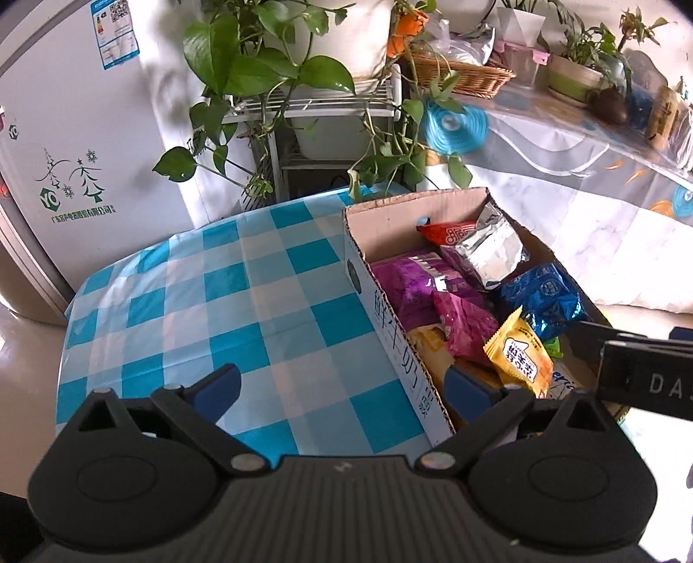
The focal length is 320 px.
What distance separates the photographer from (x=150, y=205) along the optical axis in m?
0.428

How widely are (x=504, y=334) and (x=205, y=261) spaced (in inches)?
14.64

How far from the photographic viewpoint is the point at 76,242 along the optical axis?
507mm

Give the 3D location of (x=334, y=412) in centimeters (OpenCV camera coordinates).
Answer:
(-0.7, 10.4, 26.4)

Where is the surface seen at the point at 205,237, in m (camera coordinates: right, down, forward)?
(-0.208, -0.080, 0.454)

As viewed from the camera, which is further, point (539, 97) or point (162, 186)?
point (539, 97)

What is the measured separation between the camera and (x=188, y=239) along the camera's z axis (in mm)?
456

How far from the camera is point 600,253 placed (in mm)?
538

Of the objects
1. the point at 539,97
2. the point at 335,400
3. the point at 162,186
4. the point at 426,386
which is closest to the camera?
the point at 426,386

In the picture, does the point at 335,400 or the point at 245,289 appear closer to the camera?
the point at 335,400

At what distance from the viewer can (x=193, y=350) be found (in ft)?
1.011

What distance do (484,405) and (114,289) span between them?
475mm

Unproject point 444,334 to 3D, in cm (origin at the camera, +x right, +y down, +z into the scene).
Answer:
(8.0, 3.4, 24.4)

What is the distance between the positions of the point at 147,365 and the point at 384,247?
0.961 feet

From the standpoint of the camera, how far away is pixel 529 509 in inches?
1.57

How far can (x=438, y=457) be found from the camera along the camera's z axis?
61 millimetres

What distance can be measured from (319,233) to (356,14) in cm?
30.3

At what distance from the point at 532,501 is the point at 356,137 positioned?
684 millimetres

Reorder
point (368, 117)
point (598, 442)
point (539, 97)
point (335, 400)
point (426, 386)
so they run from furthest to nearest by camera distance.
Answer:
1. point (539, 97)
2. point (368, 117)
3. point (335, 400)
4. point (426, 386)
5. point (598, 442)

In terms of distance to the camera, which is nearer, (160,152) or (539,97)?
(160,152)

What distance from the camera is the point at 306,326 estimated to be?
324 millimetres

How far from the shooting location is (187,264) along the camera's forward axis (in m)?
0.411

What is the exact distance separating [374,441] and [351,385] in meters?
0.055
